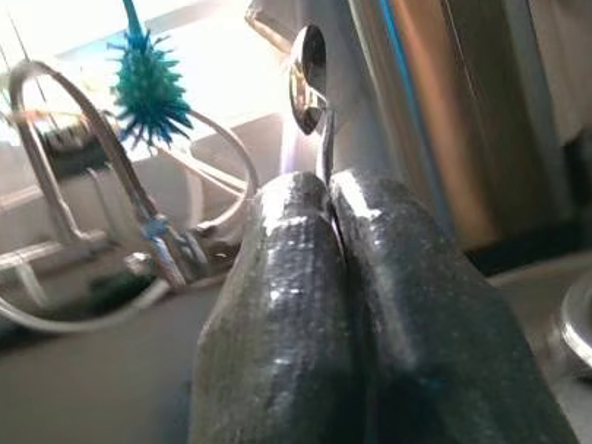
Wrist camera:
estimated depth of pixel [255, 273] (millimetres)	66
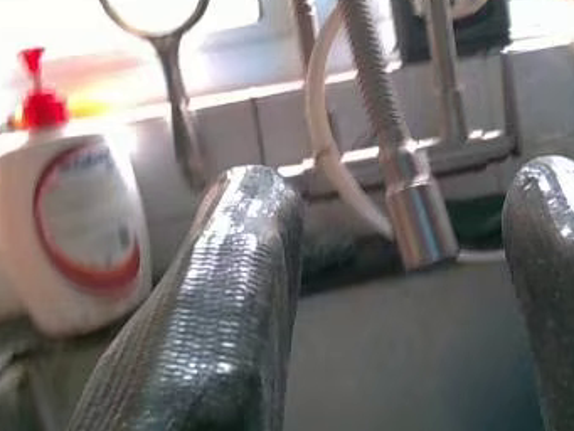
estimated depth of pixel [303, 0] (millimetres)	444
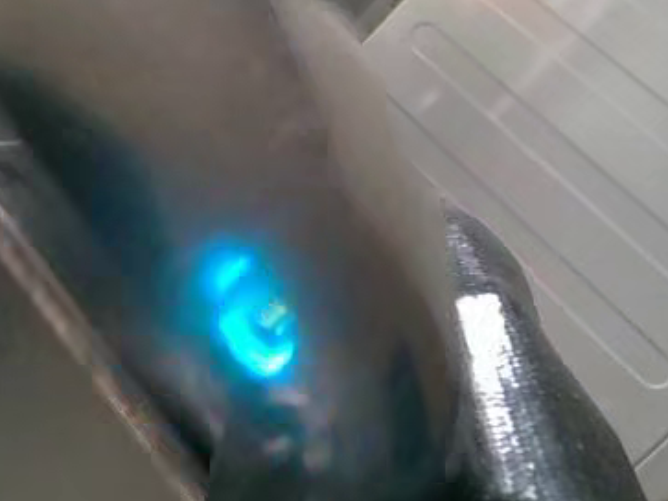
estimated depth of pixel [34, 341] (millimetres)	333
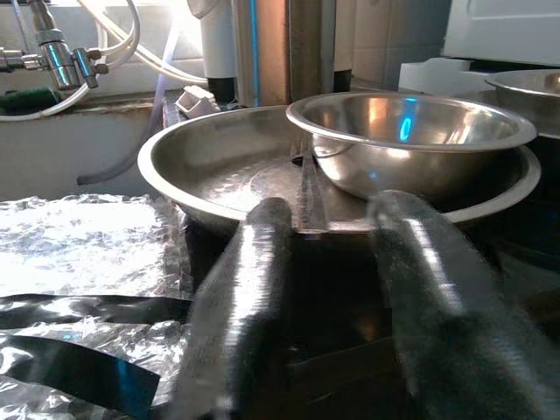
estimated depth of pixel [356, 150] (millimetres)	160
